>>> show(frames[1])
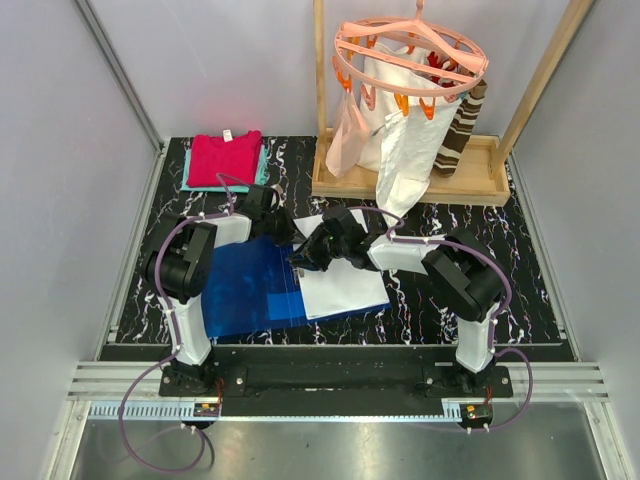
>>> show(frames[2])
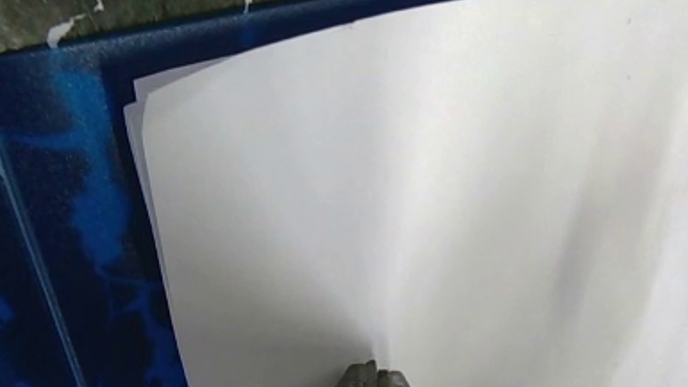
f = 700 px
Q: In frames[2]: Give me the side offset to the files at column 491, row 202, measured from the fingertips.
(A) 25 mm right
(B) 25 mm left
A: A
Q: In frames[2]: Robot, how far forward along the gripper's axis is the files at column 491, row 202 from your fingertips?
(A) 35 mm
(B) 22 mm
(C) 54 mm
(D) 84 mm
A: A
